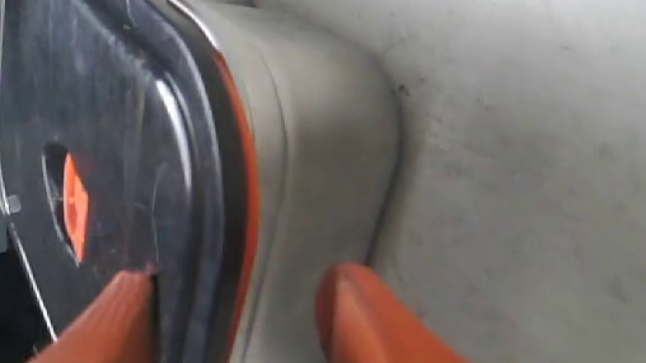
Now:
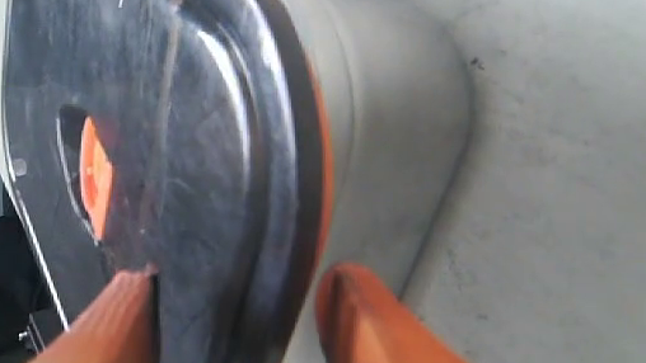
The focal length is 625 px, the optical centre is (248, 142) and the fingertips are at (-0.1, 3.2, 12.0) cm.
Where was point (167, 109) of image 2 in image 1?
[128, 144]
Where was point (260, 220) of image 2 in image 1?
[198, 234]
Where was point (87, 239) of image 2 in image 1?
[70, 262]
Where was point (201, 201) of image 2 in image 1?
[156, 221]
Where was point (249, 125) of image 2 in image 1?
[190, 155]
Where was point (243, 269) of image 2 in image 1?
[188, 278]
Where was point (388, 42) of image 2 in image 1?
[320, 76]
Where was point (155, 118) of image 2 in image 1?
[120, 151]
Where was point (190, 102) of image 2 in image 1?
[144, 137]
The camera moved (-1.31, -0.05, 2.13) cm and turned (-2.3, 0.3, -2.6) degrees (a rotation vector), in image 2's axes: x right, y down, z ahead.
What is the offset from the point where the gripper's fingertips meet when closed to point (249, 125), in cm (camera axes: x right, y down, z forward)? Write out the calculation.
Match in image 1: (190, 155)
Lens distortion: small
Without the rotation = (190, 155) rotated by (2.3, -0.3, 2.6) degrees = (187, 127)
Shift in x = 187 - 249 = -62 px
Pixels from centre = 187 - 248 = -61 px
Depth = (focal length * move right - pixels from centre * move ahead) / shift = (625 * (-1.31) - (-61) * 2.13) / (-62) = (-818.75 - (-129.93)) / (-62) = -688.82 / (-62) = 11.1 cm
Right of the camera = (x - centre x) * depth / focal length = (249 - 248) * 11.1 / 625 = 0.0 cm
Down from the camera = (y - centre y) * depth / focal length = (125 - 142) * 11.1 / 625 = -0.3 cm
From the fingertips = (right, down, depth) - fingertips = (0.0, -0.3, 11.1) - (-0.1, 3.2, 12.0) = (0.1, -3.5, -0.9) cm
Would closing now pinch that exact spot? no
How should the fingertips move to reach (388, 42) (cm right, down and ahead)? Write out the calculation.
Match in image 1: (320, 76)
Lens distortion: small
Without the rotation = (320, 76) rotated by (2.3, -0.3, 2.6) degrees = (321, 54)
Shift in x = 321 - 388 = -67 px
Pixels from centre = 321 - 248 = 73 px
Depth = (focal length * move right - pixels from centre * move ahead) / shift = (625 * (-1.31) - 73 * 2.13) / (-67) = (-818.75 - 155.49) / (-67) = -974.24 / (-67) = 14.5 cm
Right of the camera = (x - centre x) * depth / focal length = (388 - 248) * 14.5 / 625 = 3.2 cm
Down from the camera = (y - centre y) * depth / focal length = (42 - 142) * 14.5 / 625 = -2.3 cm
From the fingertips = (right, down, depth) - fingertips = (3.2, -2.3, 14.5) - (-0.1, 3.2, 12.0) = (3.3, -5.5, 2.5) cm
Would closing now pinch that exact spot? no
